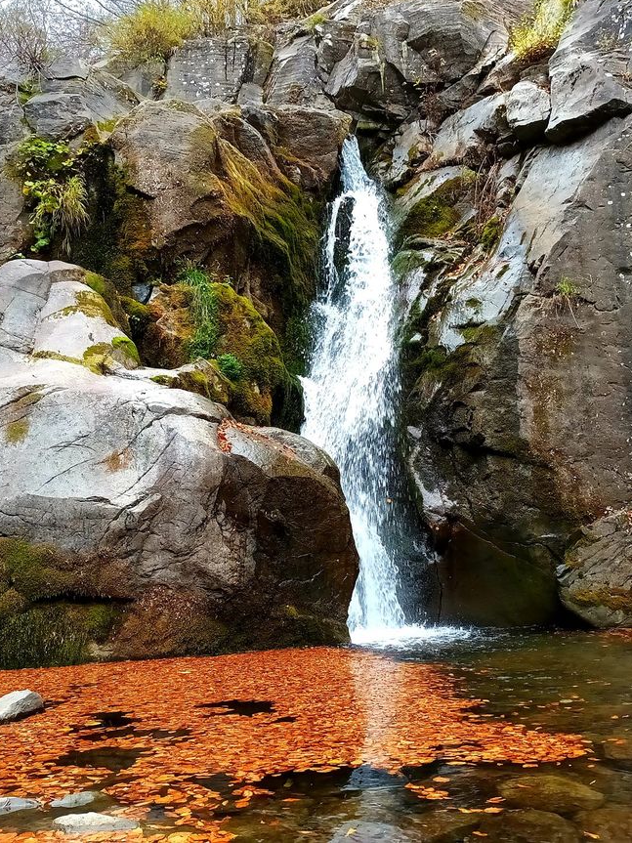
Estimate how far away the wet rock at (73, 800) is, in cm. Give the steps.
Endpoints: (49, 805), (97, 795)
Actual size ~ 24.2 cm
Size in pixels = sqrt((97 - 49)**2 + (805 - 795)**2) = 49 px
Focal length ~ 790 px
Distance from the camera = focal length * actual size / size in pixels = 790 * 24.2 / 49 = 390.2 cm
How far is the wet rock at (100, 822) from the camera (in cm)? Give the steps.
Endpoints: (54, 825), (134, 821)
Actual size ~ 35.7 cm
Size in pixels = sqrt((134 - 54)**2 + (825 - 821)**2) = 80 px
Distance from the camera = focal length * actual size / size in pixels = 790 * 35.7 / 80 = 352.5 cm
